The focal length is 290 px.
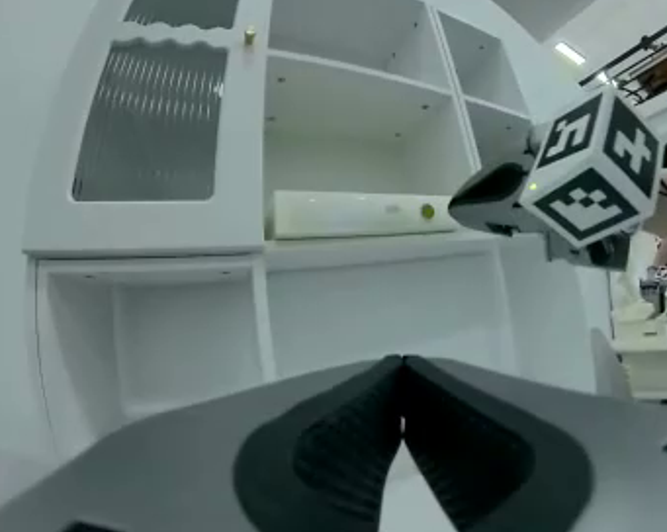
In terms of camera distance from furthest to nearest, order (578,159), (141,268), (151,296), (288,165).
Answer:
(288,165)
(151,296)
(141,268)
(578,159)

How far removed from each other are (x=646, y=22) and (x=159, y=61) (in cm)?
709.1

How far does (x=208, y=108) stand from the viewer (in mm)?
356

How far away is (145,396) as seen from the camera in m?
0.509

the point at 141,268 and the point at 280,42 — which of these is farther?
the point at 280,42

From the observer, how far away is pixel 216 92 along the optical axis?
36.1 cm

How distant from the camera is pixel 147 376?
51.5 centimetres

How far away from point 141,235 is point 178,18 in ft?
1.120

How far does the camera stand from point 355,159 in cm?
67.3

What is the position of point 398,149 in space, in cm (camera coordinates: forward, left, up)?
(71.2, -16.2, 30.2)

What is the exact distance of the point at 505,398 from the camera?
7.6 centimetres

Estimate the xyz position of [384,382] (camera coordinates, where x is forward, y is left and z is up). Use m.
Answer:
(0.103, -0.017, -0.042)

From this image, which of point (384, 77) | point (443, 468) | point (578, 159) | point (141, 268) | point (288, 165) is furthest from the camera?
point (288, 165)

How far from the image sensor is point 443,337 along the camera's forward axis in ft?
2.318

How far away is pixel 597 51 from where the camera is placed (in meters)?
3.171

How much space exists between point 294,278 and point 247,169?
0.301 m

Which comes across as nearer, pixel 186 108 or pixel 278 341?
pixel 186 108

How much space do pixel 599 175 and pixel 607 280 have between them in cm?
139.2

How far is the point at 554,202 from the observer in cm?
15.2

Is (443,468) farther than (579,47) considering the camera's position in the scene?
No

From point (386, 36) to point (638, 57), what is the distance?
16.142 feet

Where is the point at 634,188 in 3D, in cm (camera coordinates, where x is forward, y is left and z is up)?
(11.2, -17.2, 3.8)

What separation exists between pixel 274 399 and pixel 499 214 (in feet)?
0.742
